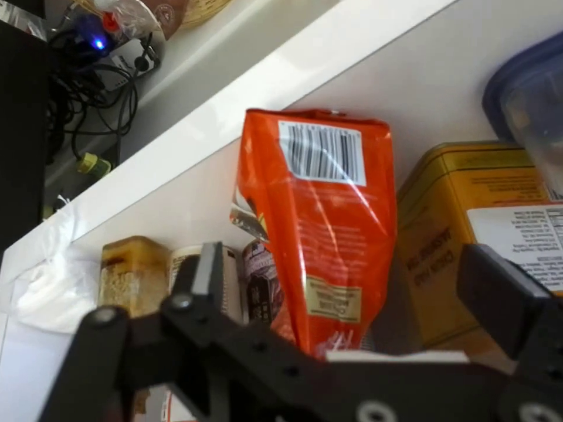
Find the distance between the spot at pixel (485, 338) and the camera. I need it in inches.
It's about 8.3 inches away.
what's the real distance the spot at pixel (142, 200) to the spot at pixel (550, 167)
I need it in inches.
Close to 8.6 inches.
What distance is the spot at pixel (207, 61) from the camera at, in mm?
Around 659 millimeters.
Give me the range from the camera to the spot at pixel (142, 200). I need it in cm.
The spot at pixel (142, 200) sits about 26.7 centimeters away.
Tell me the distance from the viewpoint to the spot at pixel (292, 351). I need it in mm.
Around 91 millimeters.
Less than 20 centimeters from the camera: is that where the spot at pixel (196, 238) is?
no
